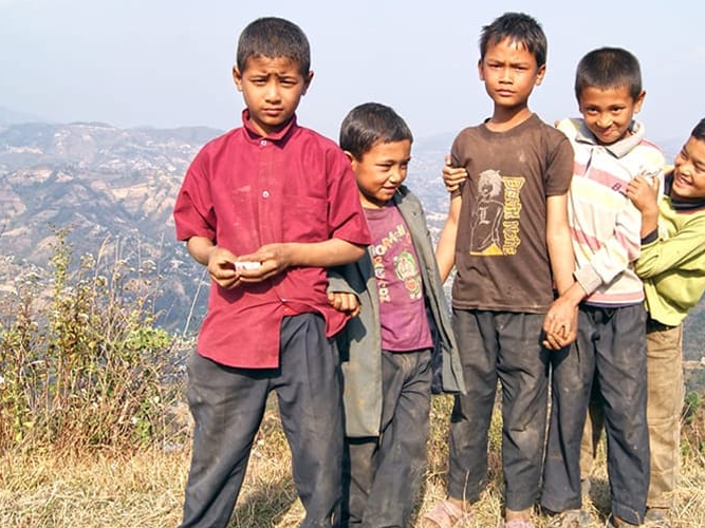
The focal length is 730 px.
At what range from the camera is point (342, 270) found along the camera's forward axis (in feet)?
8.60

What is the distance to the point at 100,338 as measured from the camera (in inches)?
169

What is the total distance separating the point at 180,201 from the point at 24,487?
1.76 meters

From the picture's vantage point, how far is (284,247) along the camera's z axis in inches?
92.8

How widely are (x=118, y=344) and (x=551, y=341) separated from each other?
8.62 feet

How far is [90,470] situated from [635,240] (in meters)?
2.78

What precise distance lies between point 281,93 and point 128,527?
1881mm

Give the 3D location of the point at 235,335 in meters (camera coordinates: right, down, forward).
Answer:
(-0.38, 0.23, 2.42)

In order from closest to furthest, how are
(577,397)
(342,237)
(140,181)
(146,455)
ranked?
(342,237), (577,397), (146,455), (140,181)

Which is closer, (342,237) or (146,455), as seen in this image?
(342,237)

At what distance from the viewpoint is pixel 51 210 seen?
5736 cm

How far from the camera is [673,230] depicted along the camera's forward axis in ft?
9.50

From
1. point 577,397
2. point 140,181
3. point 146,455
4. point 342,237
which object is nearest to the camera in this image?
point 342,237

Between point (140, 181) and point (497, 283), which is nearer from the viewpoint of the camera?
point (497, 283)

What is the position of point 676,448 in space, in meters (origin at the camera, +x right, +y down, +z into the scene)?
(1.38, 0.78, 3.11)

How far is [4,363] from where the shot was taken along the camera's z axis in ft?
13.5

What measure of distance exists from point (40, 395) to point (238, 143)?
237cm

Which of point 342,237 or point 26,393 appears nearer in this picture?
point 342,237

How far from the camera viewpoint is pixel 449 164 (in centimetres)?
298

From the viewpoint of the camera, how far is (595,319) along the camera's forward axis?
9.49 ft

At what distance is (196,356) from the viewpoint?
2.54 m

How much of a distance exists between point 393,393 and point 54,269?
245 cm

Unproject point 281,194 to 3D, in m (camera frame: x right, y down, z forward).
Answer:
(-0.23, -0.23, 2.43)
